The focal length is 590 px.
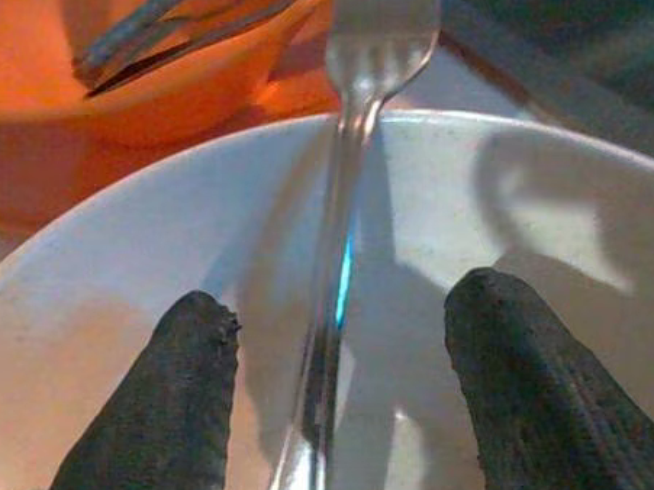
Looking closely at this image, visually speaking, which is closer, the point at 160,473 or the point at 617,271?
the point at 160,473

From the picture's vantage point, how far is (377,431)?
0.401 ft

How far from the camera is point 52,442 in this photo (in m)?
0.11

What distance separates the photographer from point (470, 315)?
0.10 metres

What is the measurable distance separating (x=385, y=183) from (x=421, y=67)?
1.12 inches

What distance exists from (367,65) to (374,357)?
68 mm

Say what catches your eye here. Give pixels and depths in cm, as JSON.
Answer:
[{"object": "fork", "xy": [364, 118], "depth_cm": 13.1}]

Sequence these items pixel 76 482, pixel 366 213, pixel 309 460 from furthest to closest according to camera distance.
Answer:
1. pixel 366 213
2. pixel 309 460
3. pixel 76 482

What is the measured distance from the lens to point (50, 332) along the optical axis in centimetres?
11.3

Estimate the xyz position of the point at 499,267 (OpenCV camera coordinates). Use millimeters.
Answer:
(36, 5, 125)

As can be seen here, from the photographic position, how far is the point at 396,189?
129mm

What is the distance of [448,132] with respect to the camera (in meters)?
0.13

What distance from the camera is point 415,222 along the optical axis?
13.0 cm

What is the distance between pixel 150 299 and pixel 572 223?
88mm

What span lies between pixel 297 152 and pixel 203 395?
0.221 feet

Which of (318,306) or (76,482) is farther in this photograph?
(318,306)

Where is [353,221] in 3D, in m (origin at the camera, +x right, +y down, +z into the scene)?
(0.006, -0.005, 0.129)

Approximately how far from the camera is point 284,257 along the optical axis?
0.13m
